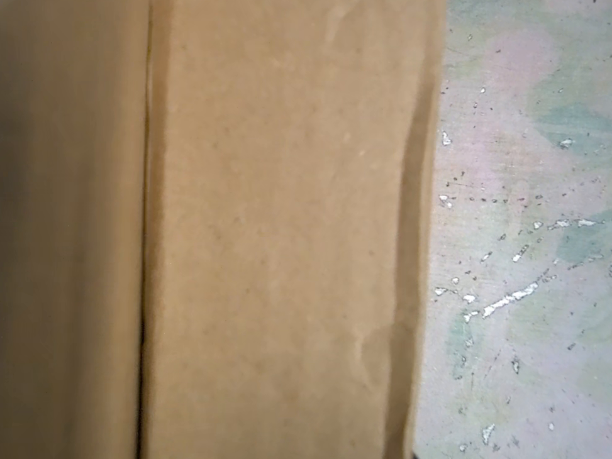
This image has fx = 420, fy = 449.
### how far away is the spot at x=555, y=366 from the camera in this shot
24.8 cm.

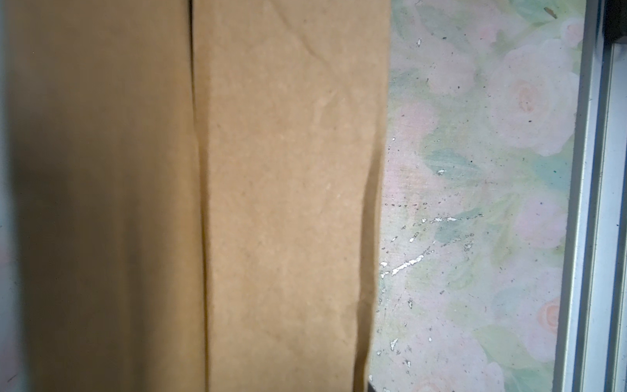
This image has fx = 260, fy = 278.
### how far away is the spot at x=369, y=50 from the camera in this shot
7.0 cm.

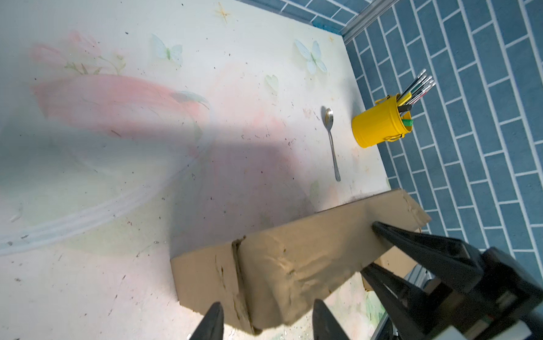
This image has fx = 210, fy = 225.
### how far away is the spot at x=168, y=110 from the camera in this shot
28.2 cm.

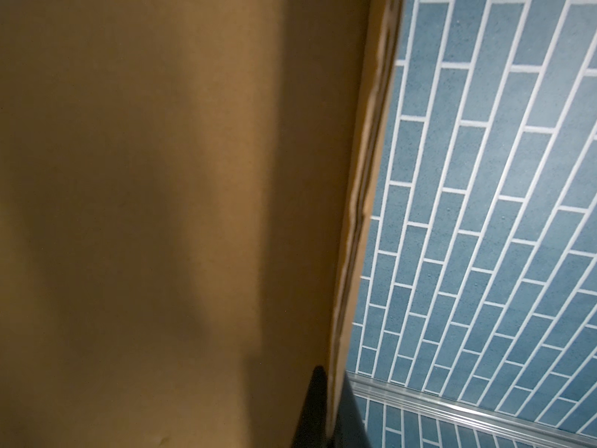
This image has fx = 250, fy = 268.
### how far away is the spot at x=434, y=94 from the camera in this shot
33.9 cm.

